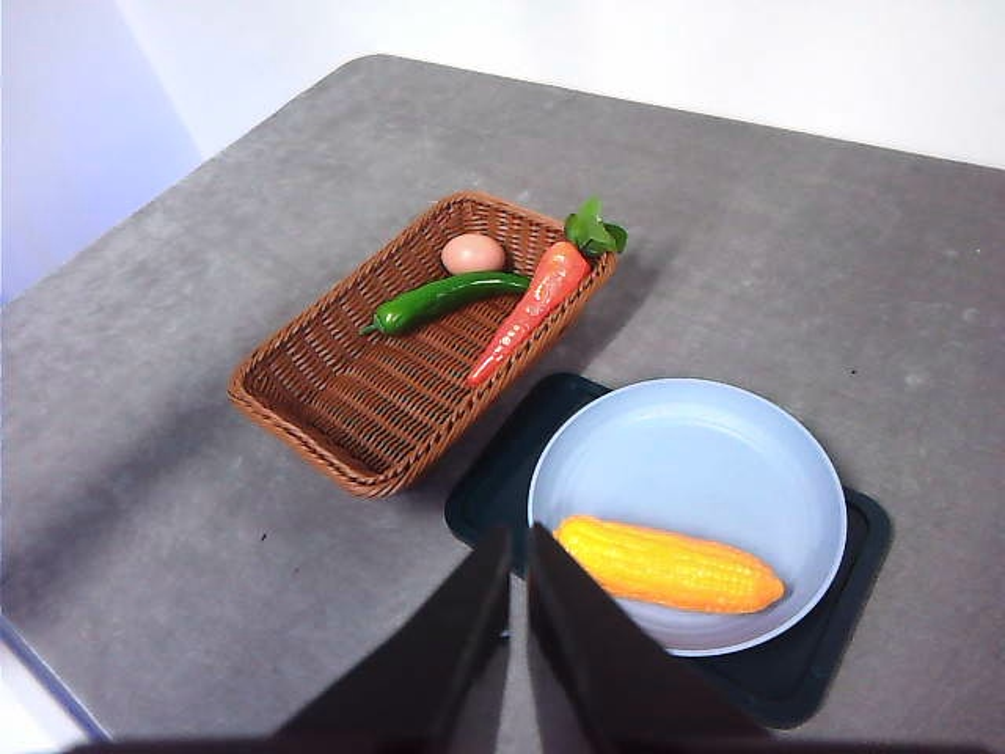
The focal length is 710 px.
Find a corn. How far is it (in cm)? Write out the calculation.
Pixel: (671, 566)
Edges: (661, 604), (674, 533)
Span in the image = √((674 - 661)² + (604 - 533)²) = 72 px
Actual span ≈ 4.2 cm
Depth = focal length · actual span / span in the image = 710 · 4.2 / 72 = 41.4 cm
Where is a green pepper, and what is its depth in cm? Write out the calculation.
Pixel: (445, 299)
Edges: (371, 322), (518, 273)
Span in the image = √((518 - 371)² + (322 - 273)²) = 155 px
Actual span ≈ 13.6 cm
Depth = focal length · actual span / span in the image = 710 · 13.6 / 155 = 62.3 cm
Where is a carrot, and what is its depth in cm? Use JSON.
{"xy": [529, 308], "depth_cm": 55.9}
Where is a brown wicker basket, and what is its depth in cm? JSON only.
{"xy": [347, 399], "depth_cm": 58.9}
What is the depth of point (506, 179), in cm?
77.9
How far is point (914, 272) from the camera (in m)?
0.595
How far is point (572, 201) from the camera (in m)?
0.734
